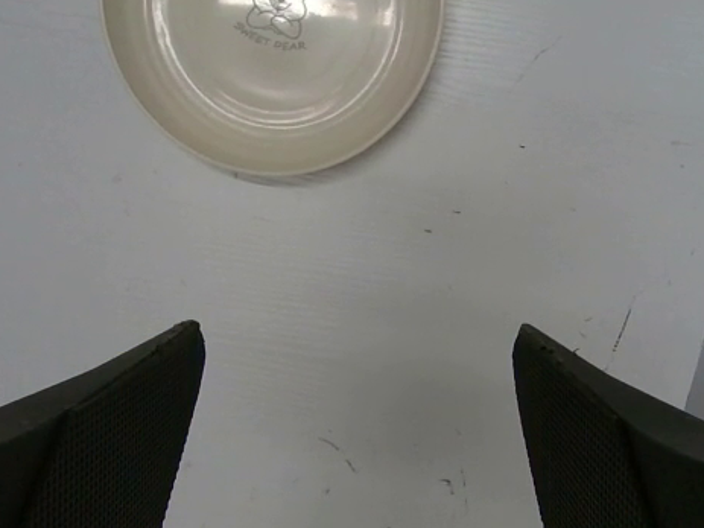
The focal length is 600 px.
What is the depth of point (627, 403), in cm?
9.3
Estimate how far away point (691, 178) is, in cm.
37.1
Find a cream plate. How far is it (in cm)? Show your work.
Location: (275, 20)
Endpoints: (108, 34), (438, 34)
Span in pixels = 438 - 108 = 330 px
True span: about 19.7 cm
Distance = focal length * true span / span in pixels = 600 * 19.7 / 330 = 35.8 cm
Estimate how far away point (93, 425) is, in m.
0.092
